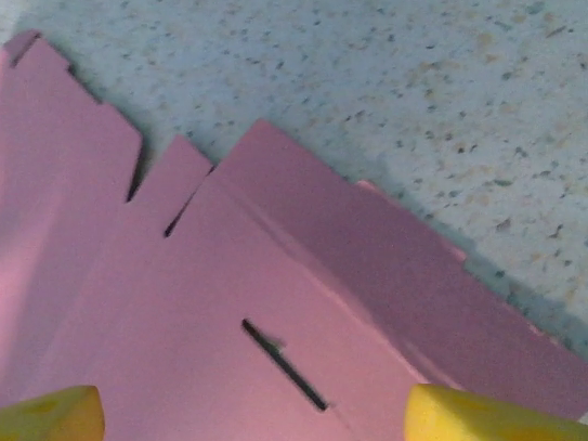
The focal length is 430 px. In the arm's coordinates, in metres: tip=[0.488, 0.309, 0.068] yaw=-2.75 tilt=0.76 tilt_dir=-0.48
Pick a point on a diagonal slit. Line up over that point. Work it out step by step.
Diagonal slit: pixel (283, 364)
Where the gripper would land: (337, 368)
Error right in the image: about -0.020 m
Error up in the image: about -0.001 m
Image right, in the arm's axes = (cos(yaw), sin(yaw)) = (cos(-2.75), sin(-2.75)) = (-0.924, -0.382)
Image up, in the arm's axes = (-sin(yaw), cos(yaw)) = (0.382, -0.924)
Move = error right * image right + error up * image up = -0.020 * (-0.924, -0.382) + (-0.001) * (0.382, -0.924) = (0.018, 0.009) m
Target = tip + move = (0.488, 0.309) + (0.018, 0.009) = (0.506, 0.318) m
Length of the move = sqrt(0.018^2 + 0.009^2) = 0.02012 m
Already lined up (within 0.02 m)? 0.02012 >= 0.02, so no
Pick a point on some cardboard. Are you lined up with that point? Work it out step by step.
Cardboard: pixel (223, 342)
Where the gripper would land: (337, 368)
Error right in the image: about -0.046 m
Error up in the image: about 0.005 m
Image right, in the arm's axes = (cos(yaw), sin(yaw)) = (cos(-2.75), sin(-2.75)) = (-0.924, -0.382)
Image up, in the arm's axes = (-sin(yaw), cos(yaw)) = (0.382, -0.924)
Move = error right * image right + error up * image up = -0.046 * (-0.924, -0.382) + 0.005 * (0.382, -0.924) = (0.044, 0.013) m
Target = tip + move = (0.488, 0.309) + (0.044, 0.013) = (0.532, 0.322) m
Length of the move = sqrt(0.044^2 + 0.013^2) = 0.046 m
Lined up (within 0.02 m)? 0.046 >= 0.02, so no
